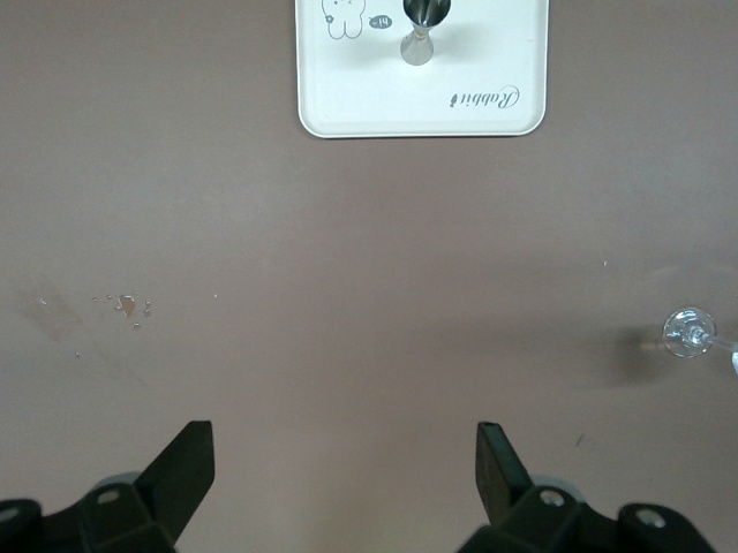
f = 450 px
For pointing straight at the jigger, is the needed shift up or down in the camera frame?
A. down
B. up
B
How far forward of the tool tip is the jigger, along the tool axis?
A. 32 centimetres
B. 49 centimetres
A
how far sideways is the jigger from the tool tip
A. 7 centimetres left
B. 7 centimetres right
B
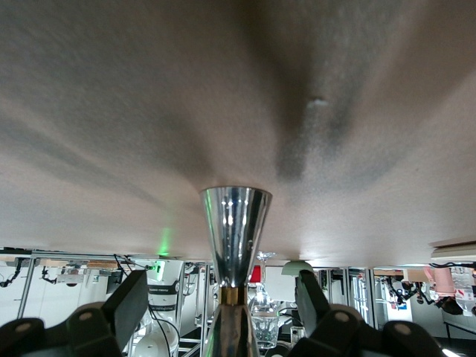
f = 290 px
For pointing straight at the jigger, is the needed shift up or down in the camera frame?
A. down
B. up
B
